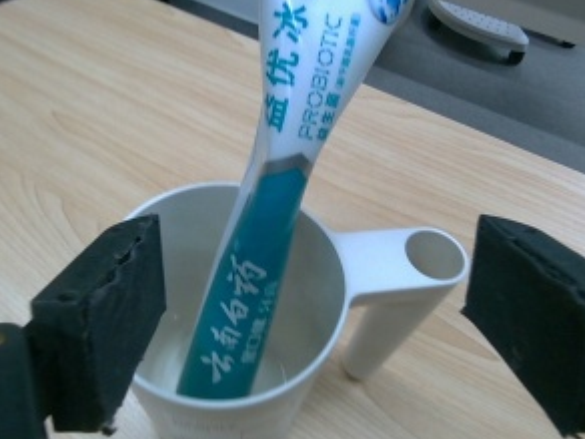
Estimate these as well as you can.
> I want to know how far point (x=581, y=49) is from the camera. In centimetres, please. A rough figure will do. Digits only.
181
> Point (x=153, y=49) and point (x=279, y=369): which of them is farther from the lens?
point (x=153, y=49)
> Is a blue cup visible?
no
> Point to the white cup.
(x=327, y=293)
